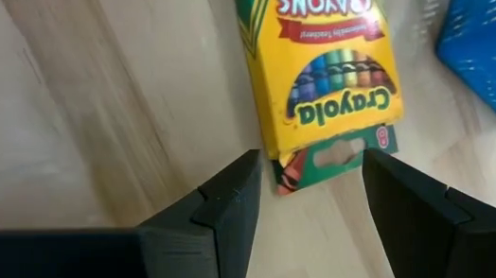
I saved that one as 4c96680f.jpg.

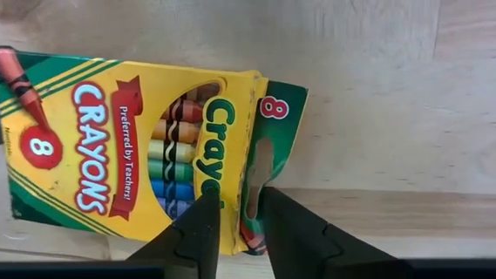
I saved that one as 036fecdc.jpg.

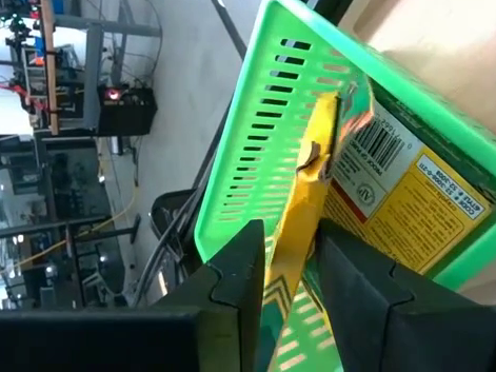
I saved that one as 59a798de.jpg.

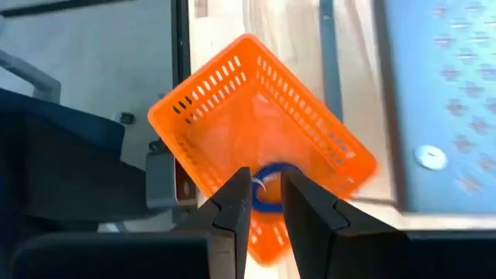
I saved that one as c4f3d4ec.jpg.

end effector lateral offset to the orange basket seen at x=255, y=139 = left by 0.2 cm
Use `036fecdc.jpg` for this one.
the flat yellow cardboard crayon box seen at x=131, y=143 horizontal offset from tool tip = left by 4.3 cm
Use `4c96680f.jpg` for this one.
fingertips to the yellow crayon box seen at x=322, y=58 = 4.7 cm
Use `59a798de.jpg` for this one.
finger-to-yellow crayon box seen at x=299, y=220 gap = 0.7 cm
